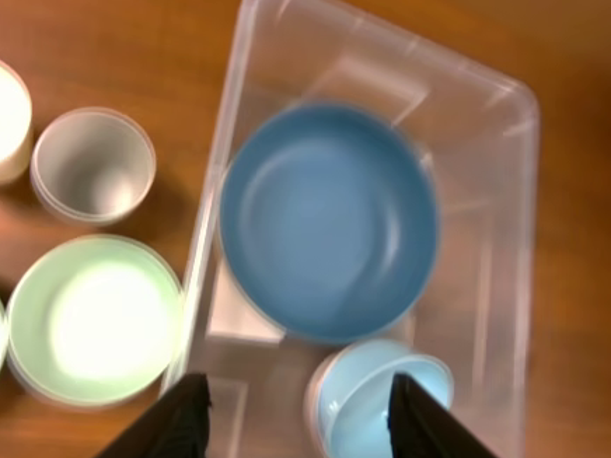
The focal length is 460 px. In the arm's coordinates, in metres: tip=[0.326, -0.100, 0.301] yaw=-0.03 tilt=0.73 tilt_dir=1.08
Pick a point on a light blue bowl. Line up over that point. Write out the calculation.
Light blue bowl: pixel (349, 392)
Going straight down, the gripper lands at: (161, 336)
Offset right in the image ≈ 0.155 m
Offset up in the image ≈ -0.045 m
Image right, in the arm's axes = (cos(yaw), sin(yaw)) = (cos(-0.03), sin(-0.03)) = (1.000, -0.030)
Image up, in the arm's axes = (-sin(yaw), cos(yaw)) = (0.030, 1.000)
Move = offset right · image right + offset up · image up = 0.155 · (1.000, -0.030) + (-0.045) · (0.030, 1.000) = (0.154, -0.050) m
Goal = tip + move = (0.326, -0.100) + (0.154, -0.050) = (0.480, -0.150) m
Distance to move = √(0.154² + (-0.050)²) = 0.162 m
Lined up to begin with (within 0.02 m)? 0.162 ≥ 0.02, so no
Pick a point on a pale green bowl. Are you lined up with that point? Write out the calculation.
Pale green bowl: pixel (97, 297)
Going straight down, the gripper lands at: (161, 336)
Offset right in the image ≈ -0.052 m
Offset up in the image ≈ 0.030 m
Image right, in the arm's axes = (cos(yaw), sin(yaw)) = (cos(-0.03), sin(-0.03)) = (1.000, -0.030)
Image up, in the arm's axes = (-sin(yaw), cos(yaw)) = (0.030, 1.000)
Move = offset right · image right + offset up · image up = -0.052 · (1.000, -0.030) + 0.030 · (0.030, 1.000) = (-0.051, 0.032) m
Goal = tip + move = (0.326, -0.100) + (-0.051, 0.032) = (0.275, -0.068) m
Distance to move = √((-0.051)² + 0.032²) = 0.060 m
Lined up (within 0.02 m)? 0.060 ≥ 0.02, so no
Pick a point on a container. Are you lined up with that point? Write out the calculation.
Container: pixel (318, 52)
Going straight down, the gripper lands at: (161, 336)
Offset right in the image ≈ 0.102 m
Offset up in the image ≈ 0.234 m
Image right, in the arm's axes = (cos(yaw), sin(yaw)) = (cos(-0.03), sin(-0.03)) = (1.000, -0.030)
Image up, in the arm's axes = (-sin(yaw), cos(yaw)) = (0.030, 1.000)
Move = offset right · image right + offset up · image up = 0.102 · (1.000, -0.030) + 0.234 · (0.030, 1.000) = (0.109, 0.231) m
Goal = tip + move = (0.326, -0.100) + (0.109, 0.231) = (0.435, 0.131) m
Distance to move = √(0.109² + 0.231²) = 0.255 m
Lined up (within 0.02 m)? 0.255 ≥ 0.02, so no
